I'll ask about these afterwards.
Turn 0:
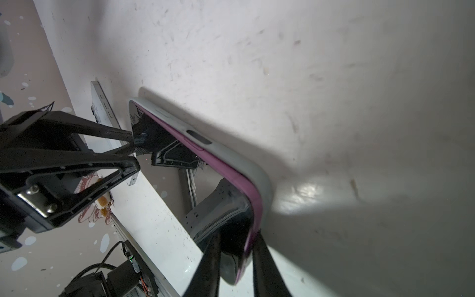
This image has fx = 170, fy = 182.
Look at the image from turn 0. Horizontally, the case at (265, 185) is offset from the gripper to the right.
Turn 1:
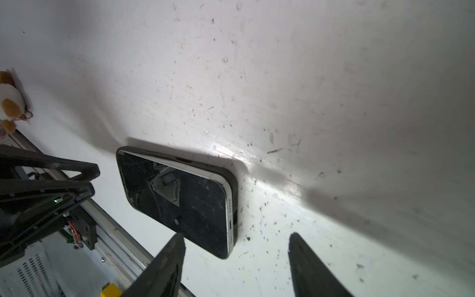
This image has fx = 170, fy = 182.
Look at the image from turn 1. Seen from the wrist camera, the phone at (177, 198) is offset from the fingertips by 5 cm to the left.
